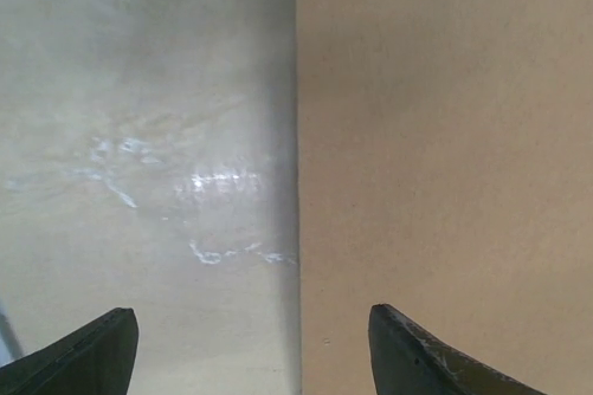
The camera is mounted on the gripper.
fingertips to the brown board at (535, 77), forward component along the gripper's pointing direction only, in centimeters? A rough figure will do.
Approx. 9 cm
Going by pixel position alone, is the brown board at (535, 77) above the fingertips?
Yes
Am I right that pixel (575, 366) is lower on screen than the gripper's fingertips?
Yes
